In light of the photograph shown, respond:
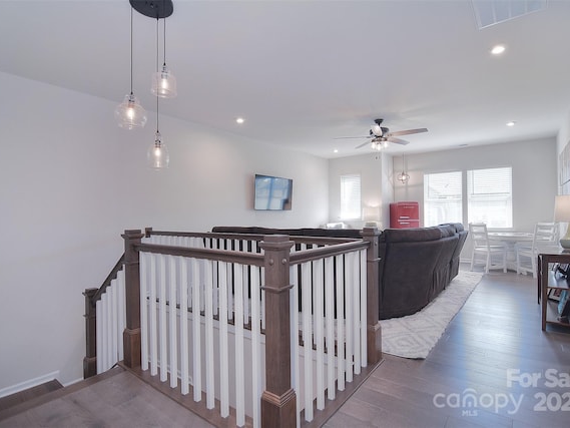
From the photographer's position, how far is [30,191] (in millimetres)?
3361

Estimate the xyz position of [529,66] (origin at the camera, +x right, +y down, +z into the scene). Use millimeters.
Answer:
(2537, -1529, 3189)

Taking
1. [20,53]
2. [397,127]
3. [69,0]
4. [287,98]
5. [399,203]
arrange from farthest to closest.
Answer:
[399,203] → [397,127] → [287,98] → [20,53] → [69,0]

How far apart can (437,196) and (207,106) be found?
19.3ft

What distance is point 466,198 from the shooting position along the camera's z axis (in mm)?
7138

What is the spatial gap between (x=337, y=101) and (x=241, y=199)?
100 inches

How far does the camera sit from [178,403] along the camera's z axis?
1.92 m

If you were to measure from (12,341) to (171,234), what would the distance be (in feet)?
6.11

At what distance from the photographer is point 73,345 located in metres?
3.62

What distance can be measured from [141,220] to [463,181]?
680 cm

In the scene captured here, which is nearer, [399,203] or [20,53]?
[20,53]

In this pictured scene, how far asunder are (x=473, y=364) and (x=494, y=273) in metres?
4.48

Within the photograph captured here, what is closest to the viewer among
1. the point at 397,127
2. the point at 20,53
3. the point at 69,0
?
the point at 69,0

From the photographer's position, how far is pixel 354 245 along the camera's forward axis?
214cm

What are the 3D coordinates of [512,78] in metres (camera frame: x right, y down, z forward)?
(2.57, -1.53, 3.47)

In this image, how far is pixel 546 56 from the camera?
2.99 meters

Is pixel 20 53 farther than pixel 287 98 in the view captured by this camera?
No

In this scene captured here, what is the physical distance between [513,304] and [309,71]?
3.75m

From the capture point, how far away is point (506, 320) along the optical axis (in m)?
3.28

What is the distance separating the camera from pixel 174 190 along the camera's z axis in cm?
474

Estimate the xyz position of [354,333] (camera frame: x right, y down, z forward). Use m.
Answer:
(0.49, 0.84, 2.18)

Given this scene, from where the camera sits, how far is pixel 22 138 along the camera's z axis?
10.9ft
